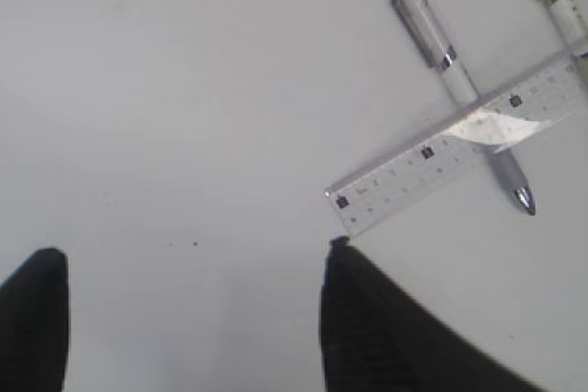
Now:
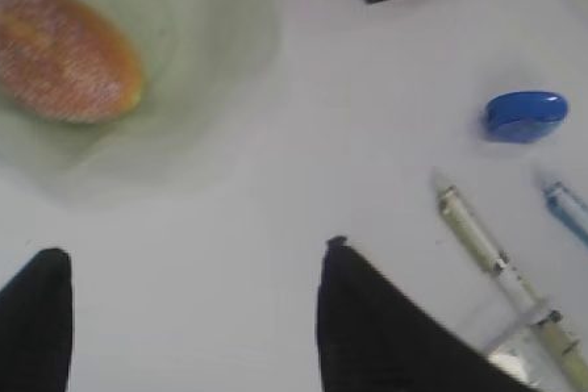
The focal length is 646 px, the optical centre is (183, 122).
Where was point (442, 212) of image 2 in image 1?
out of view
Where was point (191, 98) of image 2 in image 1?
out of view
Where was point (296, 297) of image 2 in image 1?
[332, 16]
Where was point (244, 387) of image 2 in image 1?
[268, 98]
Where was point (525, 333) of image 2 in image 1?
[567, 63]
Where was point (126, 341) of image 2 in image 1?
[153, 47]
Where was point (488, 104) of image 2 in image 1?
out of view
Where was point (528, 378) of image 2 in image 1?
[559, 106]
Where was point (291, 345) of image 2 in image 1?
[321, 62]
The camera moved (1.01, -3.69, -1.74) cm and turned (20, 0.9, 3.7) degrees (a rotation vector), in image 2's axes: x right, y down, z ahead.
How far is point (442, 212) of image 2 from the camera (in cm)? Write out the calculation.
Match in image 1: out of view, so can't triangulate
Estimated depth ~ 37.3 cm
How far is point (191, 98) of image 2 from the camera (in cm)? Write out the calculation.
Match in image 1: out of view, so can't triangulate
Estimated depth ~ 40.0 cm
